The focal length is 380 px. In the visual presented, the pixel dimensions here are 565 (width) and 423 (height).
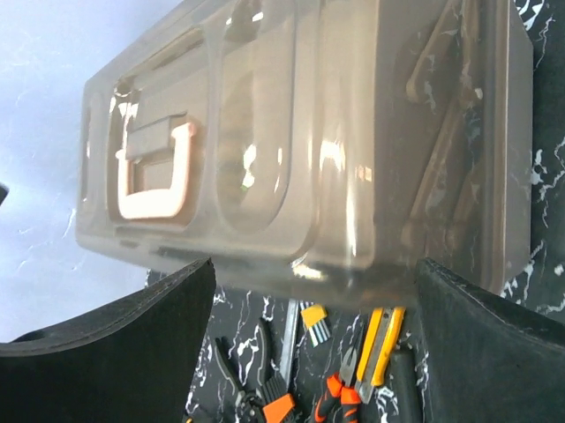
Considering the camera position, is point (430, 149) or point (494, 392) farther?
point (430, 149)

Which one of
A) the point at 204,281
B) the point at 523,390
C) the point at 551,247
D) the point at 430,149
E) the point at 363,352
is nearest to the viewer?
the point at 523,390

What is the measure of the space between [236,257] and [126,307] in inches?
4.51

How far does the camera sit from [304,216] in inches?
6.77

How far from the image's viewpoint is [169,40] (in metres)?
0.284

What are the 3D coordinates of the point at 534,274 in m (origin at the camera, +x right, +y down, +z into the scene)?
(0.193, 0.048, 0.275)

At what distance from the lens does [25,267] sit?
0.722 meters

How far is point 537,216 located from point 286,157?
21.6 centimetres

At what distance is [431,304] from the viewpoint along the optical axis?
121 mm

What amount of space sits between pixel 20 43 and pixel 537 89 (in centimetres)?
71.0

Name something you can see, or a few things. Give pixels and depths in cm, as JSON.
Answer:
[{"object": "yellow cutter", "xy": [380, 338], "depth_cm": 36.4}]

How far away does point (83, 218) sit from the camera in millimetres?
406

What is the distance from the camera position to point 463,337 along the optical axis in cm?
9.3

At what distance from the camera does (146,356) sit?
9.1cm

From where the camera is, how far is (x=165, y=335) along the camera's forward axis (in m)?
0.103

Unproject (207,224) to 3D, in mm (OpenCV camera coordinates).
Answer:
(-44, 8, 233)

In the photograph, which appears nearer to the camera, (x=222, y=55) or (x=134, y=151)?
(x=222, y=55)

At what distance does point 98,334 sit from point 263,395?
18.75 inches
